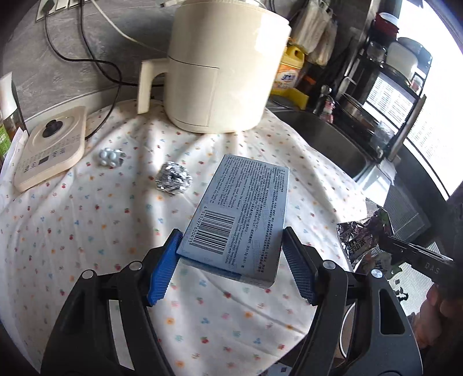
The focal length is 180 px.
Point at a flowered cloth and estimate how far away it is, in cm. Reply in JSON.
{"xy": [86, 231], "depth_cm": 15.9}
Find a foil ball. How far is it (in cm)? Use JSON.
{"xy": [173, 180], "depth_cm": 20.1}
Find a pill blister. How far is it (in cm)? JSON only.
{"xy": [111, 156], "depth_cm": 21.6}
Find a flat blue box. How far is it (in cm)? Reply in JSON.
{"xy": [243, 208], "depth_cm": 12.5}
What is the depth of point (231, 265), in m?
0.096
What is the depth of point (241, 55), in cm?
21.9
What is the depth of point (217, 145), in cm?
31.6
